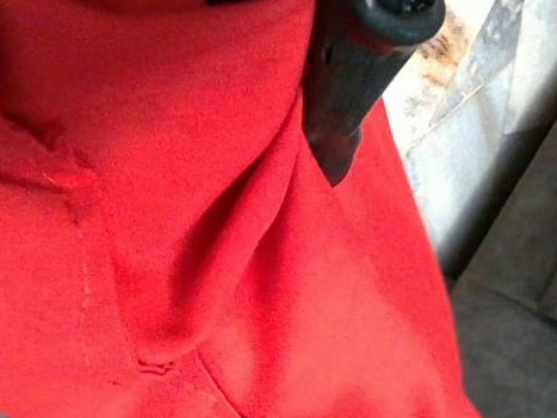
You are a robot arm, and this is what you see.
Estimate the camera's range to the red cloth @ (187, 268). Answer in inches. Digits only.
2.6
Estimate the camera's range to point (74, 209). Answer in inches. Digits only.
2.4
Estimate the camera's range to point (523, 209). Answer in inches. Digits only.
33.0
Estimate the camera's range to point (260, 288). Answer in inches. Digits only.
3.0
Estimate the camera's range to point (54, 196). Answer in inches. Digits only.
2.4
Estimate the camera's range to point (538, 195). Answer in inches. Digits only.
32.9
Can you see whether point (154, 326) or point (458, 174) is farther from the camera?
point (458, 174)
